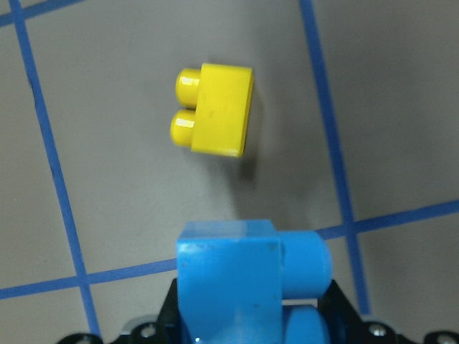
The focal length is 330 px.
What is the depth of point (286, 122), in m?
0.27
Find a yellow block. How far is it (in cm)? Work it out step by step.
Location: (219, 91)
Edge pixels: (205, 153), (216, 65)
Size in pixels = √((216 - 205)² + (153 - 65)²) = 89 px
Actual size ≈ 6.6 cm
Depth = focal length × actual size / size in pixels = 330 × 6.6 / 89 = 24.5 cm
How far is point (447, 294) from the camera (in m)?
0.27
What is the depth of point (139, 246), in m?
0.30
